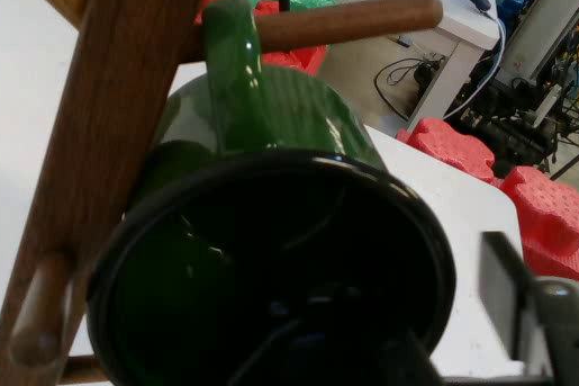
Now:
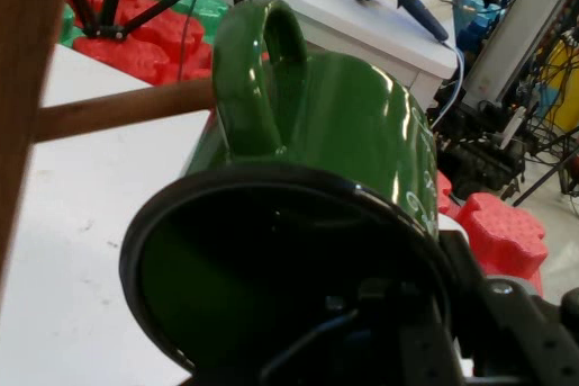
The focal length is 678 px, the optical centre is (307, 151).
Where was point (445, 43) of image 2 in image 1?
[487, 13]
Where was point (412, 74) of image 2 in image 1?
[451, 44]
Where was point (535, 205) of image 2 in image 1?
[565, 187]
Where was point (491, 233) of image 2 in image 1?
[537, 207]
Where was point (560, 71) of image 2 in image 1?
out of view
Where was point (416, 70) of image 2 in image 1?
[456, 40]
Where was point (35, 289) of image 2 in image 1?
hidden
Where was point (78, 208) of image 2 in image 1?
hidden
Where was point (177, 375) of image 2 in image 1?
hidden
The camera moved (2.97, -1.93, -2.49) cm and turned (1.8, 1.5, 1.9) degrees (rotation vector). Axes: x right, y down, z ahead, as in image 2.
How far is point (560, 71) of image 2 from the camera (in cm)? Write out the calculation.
Same point in image 1: out of view, so can't triangulate
Depth by eye ≈ 293.4 cm
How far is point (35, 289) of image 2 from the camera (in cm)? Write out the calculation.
Same point in image 1: hidden, so can't triangulate
Depth by eye ≈ 50.3 cm
